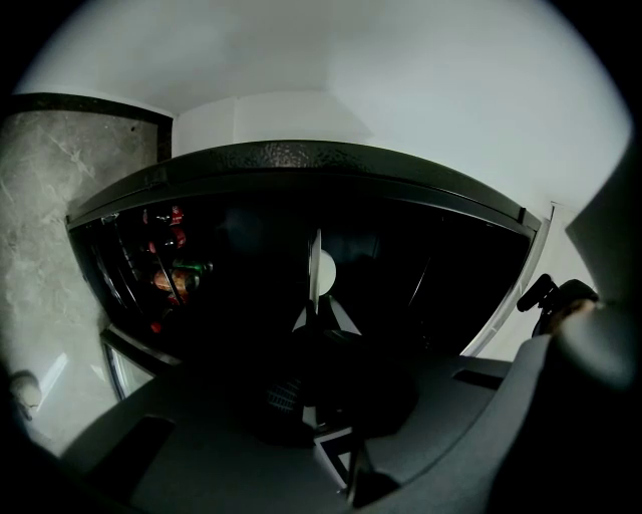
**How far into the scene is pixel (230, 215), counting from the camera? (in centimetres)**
About 38.3 centimetres

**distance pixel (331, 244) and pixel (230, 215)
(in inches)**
About 11.8 inches

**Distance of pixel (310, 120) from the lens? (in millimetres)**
About 394 millimetres

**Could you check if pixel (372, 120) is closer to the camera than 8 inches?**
No

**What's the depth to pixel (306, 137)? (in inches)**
About 16.5 inches

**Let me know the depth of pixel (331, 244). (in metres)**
About 0.420 metres

